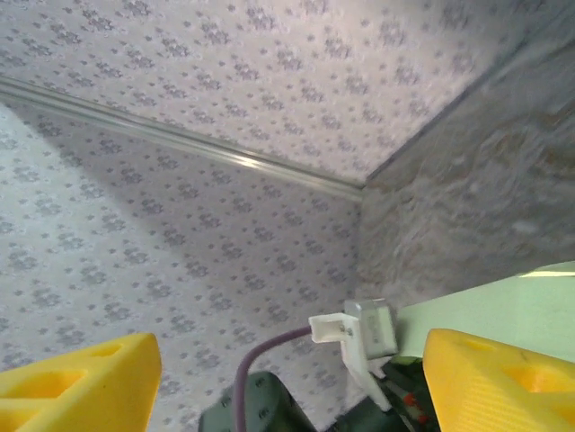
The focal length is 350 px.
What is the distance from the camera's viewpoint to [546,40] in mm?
450

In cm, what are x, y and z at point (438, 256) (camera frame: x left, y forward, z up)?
(-23.6, 55.0, -6.2)

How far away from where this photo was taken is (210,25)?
565 mm

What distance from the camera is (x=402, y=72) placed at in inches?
23.30

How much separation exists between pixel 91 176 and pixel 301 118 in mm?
477

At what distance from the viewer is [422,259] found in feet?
1.92

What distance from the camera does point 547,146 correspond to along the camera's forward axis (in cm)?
41.0

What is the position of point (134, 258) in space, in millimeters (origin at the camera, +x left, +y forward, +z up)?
(324, 733, -89)

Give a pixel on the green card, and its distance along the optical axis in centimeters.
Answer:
[503,301], 16.2 centimeters

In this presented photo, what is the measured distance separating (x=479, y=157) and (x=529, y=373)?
1.696ft

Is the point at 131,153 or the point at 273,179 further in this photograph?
the point at 273,179

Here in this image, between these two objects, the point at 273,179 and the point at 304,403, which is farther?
the point at 273,179

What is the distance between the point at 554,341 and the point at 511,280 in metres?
0.03

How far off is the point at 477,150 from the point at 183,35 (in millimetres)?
511

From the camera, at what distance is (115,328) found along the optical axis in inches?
26.66

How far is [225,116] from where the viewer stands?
0.77 metres

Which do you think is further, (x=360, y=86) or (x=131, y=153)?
(x=131, y=153)

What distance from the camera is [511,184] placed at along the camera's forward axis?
446 mm
